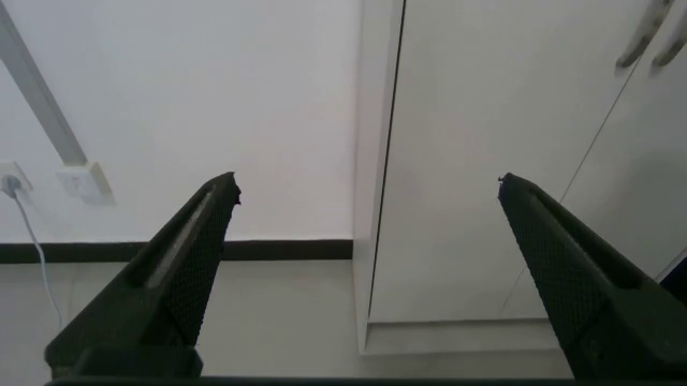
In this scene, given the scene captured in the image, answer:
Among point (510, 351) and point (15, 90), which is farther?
point (510, 351)

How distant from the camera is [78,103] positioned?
540 mm

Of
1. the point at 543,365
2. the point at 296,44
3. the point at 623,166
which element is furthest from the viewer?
the point at 543,365

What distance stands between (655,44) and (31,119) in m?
0.804

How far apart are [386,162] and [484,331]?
501mm

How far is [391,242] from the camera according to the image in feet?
1.438

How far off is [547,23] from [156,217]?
69.0 cm

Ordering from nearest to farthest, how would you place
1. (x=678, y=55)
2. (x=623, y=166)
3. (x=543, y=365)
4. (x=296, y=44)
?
(x=678, y=55) < (x=623, y=166) < (x=296, y=44) < (x=543, y=365)

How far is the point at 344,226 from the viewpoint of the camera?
2.375 feet

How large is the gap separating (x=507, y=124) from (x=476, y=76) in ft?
0.213

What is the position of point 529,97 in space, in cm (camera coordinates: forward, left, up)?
(32.1, -17.4, 9.4)

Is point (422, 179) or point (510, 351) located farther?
point (510, 351)

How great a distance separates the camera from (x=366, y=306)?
53.2 centimetres

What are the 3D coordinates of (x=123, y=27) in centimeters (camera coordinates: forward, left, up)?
(48.1, 30.3, 23.7)

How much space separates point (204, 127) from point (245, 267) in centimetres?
32.3

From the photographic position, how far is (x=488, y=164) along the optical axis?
14.46 inches

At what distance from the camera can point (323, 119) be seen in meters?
0.574

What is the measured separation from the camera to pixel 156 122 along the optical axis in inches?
22.25

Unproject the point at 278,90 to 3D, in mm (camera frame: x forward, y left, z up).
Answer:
(544, 99, 167)

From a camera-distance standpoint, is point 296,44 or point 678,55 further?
point 296,44

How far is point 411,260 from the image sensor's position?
46.5cm

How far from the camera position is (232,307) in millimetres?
696

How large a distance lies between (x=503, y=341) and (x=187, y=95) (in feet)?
2.384
